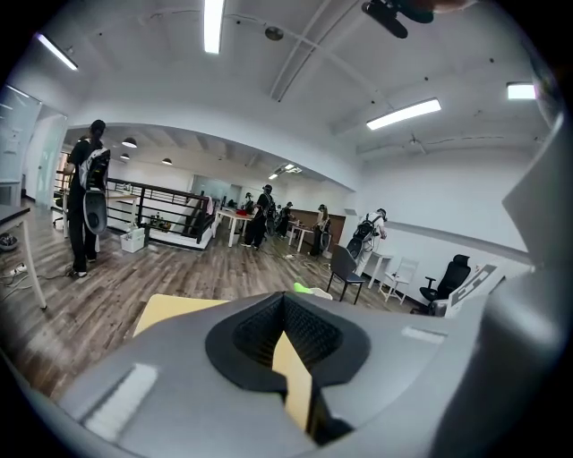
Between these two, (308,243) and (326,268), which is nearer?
(326,268)

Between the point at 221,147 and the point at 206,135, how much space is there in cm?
244.9

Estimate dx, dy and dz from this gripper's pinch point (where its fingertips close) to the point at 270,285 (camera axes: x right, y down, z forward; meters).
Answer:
(-0.199, 0.789, 1.743)

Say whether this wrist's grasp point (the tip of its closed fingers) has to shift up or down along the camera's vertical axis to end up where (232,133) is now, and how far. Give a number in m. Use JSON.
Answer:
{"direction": "up", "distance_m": 1.839}

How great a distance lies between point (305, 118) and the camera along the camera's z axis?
266.5cm

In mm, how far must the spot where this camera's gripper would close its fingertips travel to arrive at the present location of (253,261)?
2598

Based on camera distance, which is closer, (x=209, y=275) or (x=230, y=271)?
(x=209, y=275)

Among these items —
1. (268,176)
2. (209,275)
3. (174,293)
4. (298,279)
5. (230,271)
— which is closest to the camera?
(174,293)

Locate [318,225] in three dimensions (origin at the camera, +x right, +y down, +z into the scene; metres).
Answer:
(1.048, -0.044, 4.090)

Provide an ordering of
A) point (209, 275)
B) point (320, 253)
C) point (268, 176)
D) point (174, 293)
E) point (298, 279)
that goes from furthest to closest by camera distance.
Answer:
point (268, 176), point (320, 253), point (298, 279), point (209, 275), point (174, 293)

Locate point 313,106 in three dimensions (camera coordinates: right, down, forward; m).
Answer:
(0.667, -2.714, 2.422)

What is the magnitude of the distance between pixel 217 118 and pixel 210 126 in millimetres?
212

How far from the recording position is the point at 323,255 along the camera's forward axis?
14.717ft

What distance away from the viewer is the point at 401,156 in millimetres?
2546

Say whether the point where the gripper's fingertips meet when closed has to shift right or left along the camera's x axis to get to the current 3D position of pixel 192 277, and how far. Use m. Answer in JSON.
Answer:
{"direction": "left", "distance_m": 1.156}

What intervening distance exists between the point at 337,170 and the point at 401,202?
5.752 ft

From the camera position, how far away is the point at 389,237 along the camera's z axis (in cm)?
284.8

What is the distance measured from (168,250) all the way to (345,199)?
177.29 inches

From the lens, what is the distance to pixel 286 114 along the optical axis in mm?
2497

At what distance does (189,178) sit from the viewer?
4.470 m

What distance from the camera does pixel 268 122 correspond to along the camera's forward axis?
7.871 feet

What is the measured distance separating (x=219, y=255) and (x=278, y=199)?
4.715 meters

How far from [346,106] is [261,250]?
386.7 centimetres

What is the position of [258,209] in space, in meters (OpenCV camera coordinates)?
(-0.635, -0.433, 3.286)

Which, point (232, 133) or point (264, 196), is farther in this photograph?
point (264, 196)

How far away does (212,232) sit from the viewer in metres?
3.406

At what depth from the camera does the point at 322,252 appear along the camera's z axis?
449.5 cm
